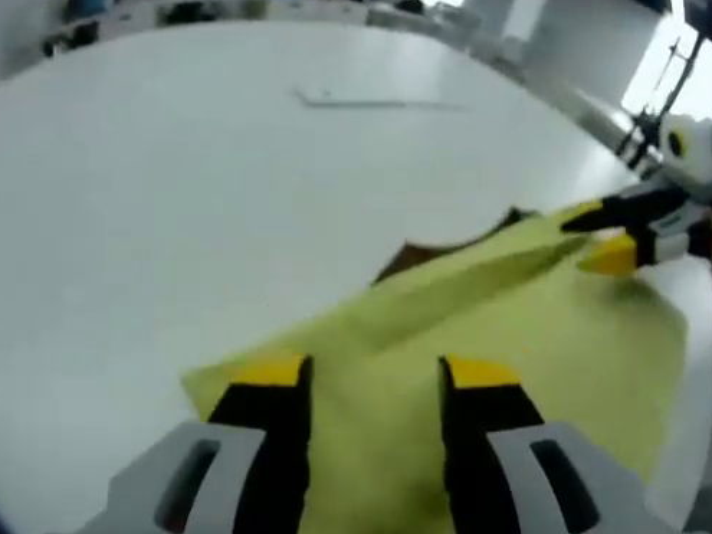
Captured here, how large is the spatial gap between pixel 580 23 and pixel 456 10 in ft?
10.574

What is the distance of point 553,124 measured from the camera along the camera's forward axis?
0.507 metres

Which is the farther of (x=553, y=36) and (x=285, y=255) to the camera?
(x=553, y=36)

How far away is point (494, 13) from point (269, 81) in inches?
168.64

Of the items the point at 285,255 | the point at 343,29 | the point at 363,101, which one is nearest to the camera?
the point at 285,255

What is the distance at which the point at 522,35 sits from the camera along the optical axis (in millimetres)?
2824

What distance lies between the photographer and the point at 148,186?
0.177 m

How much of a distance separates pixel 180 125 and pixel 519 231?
0.312 meters

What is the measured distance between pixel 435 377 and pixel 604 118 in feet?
7.475

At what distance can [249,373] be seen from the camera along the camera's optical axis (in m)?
0.093

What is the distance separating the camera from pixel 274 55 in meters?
0.396

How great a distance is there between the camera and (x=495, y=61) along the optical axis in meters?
2.541

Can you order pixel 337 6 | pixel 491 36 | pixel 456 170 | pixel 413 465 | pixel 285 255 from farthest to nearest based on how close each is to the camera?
pixel 491 36
pixel 337 6
pixel 456 170
pixel 285 255
pixel 413 465

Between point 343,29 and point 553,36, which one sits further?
point 553,36

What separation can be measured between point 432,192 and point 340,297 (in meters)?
0.130

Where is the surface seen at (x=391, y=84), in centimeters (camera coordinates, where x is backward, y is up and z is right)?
(-39.8, 27.2, 5.2)

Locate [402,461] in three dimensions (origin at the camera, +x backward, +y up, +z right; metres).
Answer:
(-0.106, -0.081, 0.017)

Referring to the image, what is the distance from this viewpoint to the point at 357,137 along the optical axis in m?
0.270

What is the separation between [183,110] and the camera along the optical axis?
0.806ft

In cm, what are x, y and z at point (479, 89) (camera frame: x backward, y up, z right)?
(-51.3, 35.7, 25.3)

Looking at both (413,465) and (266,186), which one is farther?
(266,186)

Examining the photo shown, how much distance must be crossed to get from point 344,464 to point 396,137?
0.281 meters

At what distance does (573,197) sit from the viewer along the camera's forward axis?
1.001 feet
